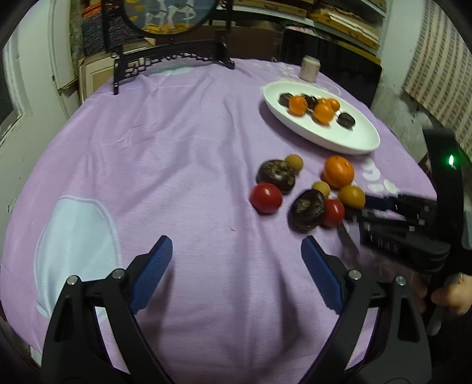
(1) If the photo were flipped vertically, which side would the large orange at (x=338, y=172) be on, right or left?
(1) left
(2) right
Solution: (2) right
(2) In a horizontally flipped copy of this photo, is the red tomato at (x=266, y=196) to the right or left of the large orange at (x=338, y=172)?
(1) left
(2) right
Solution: (2) right
